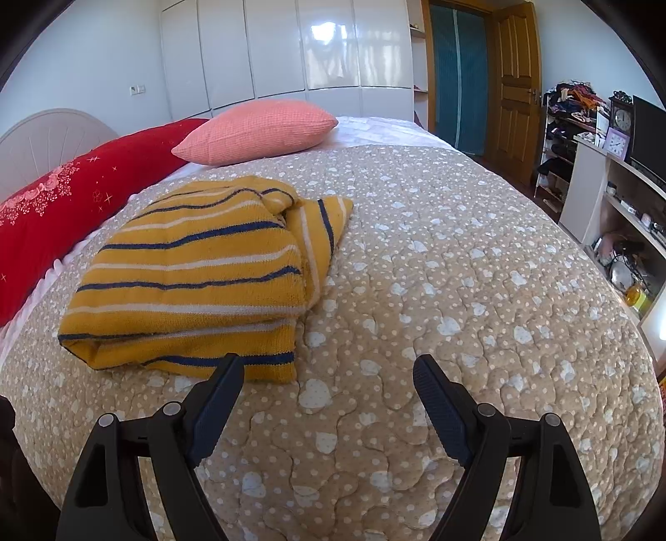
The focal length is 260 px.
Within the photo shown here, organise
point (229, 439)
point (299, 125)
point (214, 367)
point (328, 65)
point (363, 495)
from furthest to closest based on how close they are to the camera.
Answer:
point (328, 65), point (299, 125), point (214, 367), point (229, 439), point (363, 495)

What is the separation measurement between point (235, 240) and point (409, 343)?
4.96 inches

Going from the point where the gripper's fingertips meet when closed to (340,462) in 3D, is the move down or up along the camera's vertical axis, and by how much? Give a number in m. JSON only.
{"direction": "down", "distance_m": 0.049}

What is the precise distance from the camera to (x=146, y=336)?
0.414ft

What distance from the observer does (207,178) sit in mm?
475

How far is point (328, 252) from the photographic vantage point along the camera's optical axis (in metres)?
0.20

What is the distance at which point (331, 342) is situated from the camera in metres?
0.16

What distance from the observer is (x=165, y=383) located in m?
0.14

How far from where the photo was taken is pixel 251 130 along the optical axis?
0.49 metres

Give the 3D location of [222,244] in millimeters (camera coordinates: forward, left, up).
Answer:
(152, 68, 26)

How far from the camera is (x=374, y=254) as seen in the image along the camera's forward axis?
22.3 centimetres

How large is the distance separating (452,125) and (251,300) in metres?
3.33

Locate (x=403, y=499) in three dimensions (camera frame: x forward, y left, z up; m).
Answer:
(0.083, -0.034, -0.098)

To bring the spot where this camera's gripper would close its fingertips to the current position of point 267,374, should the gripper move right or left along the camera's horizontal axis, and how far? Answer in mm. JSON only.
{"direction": "left", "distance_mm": 34}

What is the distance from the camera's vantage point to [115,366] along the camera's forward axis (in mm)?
144

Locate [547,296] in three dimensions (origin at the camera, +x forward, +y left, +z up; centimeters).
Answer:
(15.8, -18.7, -0.9)

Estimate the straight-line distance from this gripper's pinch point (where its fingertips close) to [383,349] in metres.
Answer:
0.04

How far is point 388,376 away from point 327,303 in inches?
2.79

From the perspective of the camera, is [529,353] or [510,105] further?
[510,105]

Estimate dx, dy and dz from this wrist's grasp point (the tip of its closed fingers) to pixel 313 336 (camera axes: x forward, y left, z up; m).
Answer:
(0.033, 0.011, 0.004)

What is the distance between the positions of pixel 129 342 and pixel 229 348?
73 mm

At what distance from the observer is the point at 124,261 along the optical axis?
148 mm

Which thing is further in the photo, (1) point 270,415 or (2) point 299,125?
(2) point 299,125

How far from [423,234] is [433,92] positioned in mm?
2773

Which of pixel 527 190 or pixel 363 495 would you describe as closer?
pixel 363 495

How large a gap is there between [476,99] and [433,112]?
0.77 m

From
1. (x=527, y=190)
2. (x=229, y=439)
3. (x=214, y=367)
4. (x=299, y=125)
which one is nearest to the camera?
(x=229, y=439)
